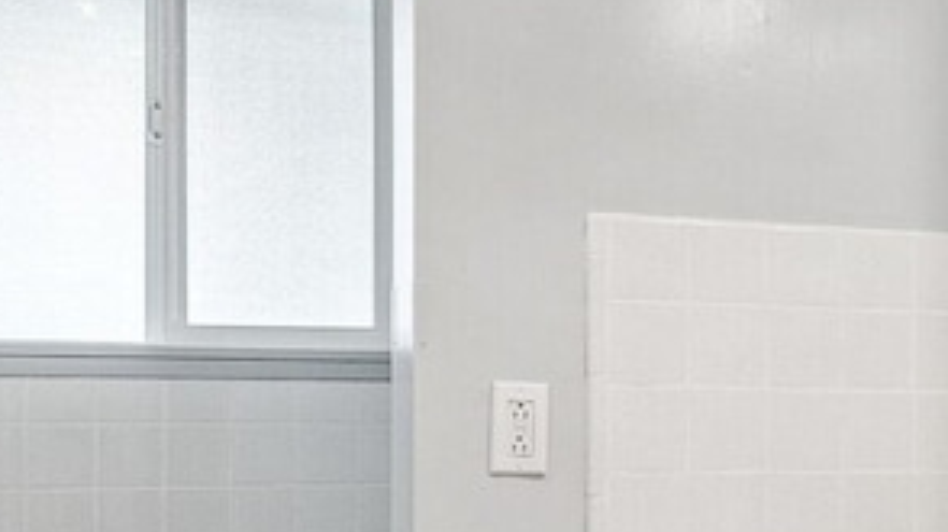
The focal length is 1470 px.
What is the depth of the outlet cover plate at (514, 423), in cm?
190.4
